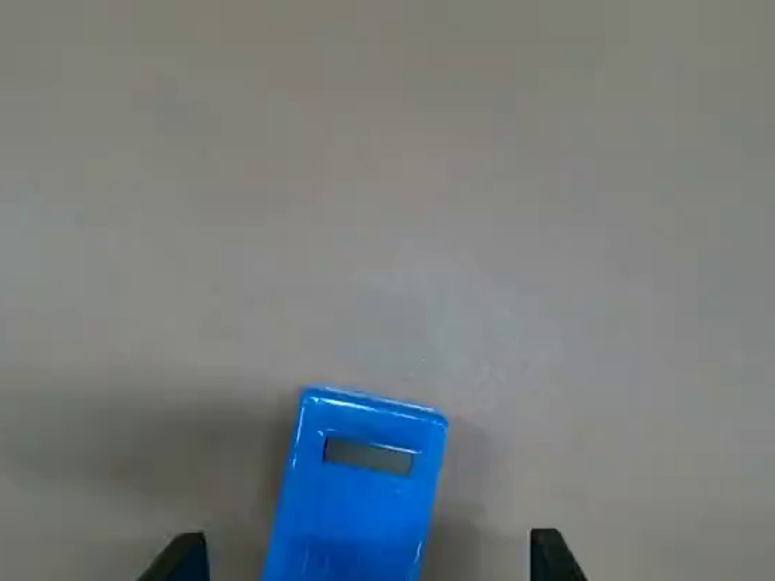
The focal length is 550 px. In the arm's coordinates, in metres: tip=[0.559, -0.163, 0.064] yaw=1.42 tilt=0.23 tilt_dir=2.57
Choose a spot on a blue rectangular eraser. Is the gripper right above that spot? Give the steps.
Blue rectangular eraser: at (353, 532)
Where the gripper would land: (371, 513)
Offset right in the image ≈ -0.006 m
Offset up in the image ≈ -0.006 m
Image right, in the arm's axes = (cos(yaw), sin(yaw)) = (cos(1.42), sin(1.42)) = (0.150, 0.989)
Image up, in the arm's axes = (-sin(yaw), cos(yaw)) = (-0.989, 0.150)
Move = offset right × image right + offset up × image up = -0.006 × (0.150, 0.989) + (-0.006) × (-0.989, 0.150) = (0.005, -0.007) m
Target = tip + move = (0.559, -0.163) + (0.005, -0.007) = (0.564, -0.170) m
Distance to move = √(0.005² + (-0.007)²) = 0.009 m
Lined up (within 0.02 m)? 0.009 < 0.02, so yes
